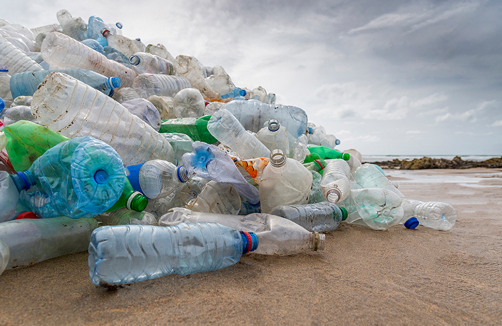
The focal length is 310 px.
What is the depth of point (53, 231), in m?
0.614
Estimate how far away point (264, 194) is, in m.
0.823
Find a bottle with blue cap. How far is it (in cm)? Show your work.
Pixel: (163, 251)
Endpoints: (88, 259), (258, 242)
Apparent size = sqrt((258 - 88)**2 + (259 - 242)**2) = 171 px
Actual size ~ 30.9 cm
Depth = focal length * actual size / apparent size = 310 * 30.9 / 171 = 56.0 cm
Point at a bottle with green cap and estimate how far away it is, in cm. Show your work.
Pixel: (314, 215)
Endpoints: (272, 212), (346, 218)
Apparent size = sqrt((346 - 272)**2 + (218 - 212)**2) = 74 px
Actual size ~ 20.2 cm
Depth = focal length * actual size / apparent size = 310 * 20.2 / 74 = 84.6 cm
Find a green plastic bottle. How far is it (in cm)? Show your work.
Pixel: (29, 142)
Endpoints: (7, 150), (68, 138)
Apparent size = sqrt((68 - 7)**2 + (150 - 138)**2) = 62 px
Actual size ~ 14.3 cm
Depth = focal length * actual size / apparent size = 310 * 14.3 / 62 = 71.5 cm
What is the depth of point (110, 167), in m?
0.594
